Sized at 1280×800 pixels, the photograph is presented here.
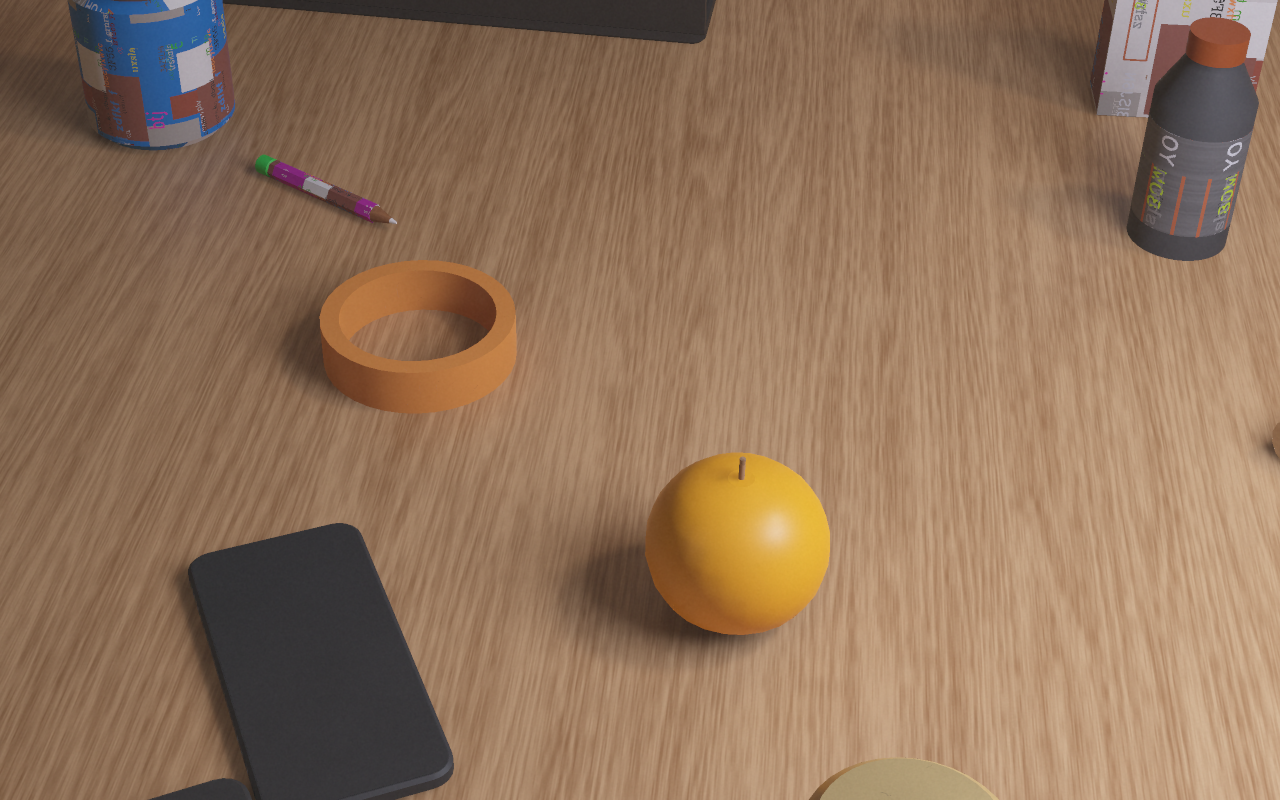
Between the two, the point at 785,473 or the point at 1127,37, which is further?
the point at 1127,37

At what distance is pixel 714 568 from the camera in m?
0.770

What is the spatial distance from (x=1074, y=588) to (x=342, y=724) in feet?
1.032

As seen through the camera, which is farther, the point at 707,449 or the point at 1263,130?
the point at 1263,130

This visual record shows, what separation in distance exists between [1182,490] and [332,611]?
15.16 inches

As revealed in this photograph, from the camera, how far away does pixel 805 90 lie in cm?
118.0

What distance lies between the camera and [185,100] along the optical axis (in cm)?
109.4

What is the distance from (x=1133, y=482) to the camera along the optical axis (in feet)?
2.936

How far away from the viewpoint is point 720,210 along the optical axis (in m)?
1.072

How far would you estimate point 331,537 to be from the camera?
33.24 inches

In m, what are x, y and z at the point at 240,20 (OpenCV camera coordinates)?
(-0.253, -0.240, 1.240)

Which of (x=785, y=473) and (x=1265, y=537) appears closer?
(x=785, y=473)

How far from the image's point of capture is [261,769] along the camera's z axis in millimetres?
740

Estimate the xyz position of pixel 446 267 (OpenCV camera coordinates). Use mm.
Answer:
(-97, -66, 981)

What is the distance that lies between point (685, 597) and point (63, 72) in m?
0.609

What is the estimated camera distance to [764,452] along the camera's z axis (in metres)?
0.908

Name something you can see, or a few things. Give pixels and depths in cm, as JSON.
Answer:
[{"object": "pencil", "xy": [322, 190], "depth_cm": 106.6}]

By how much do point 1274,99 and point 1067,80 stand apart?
123mm
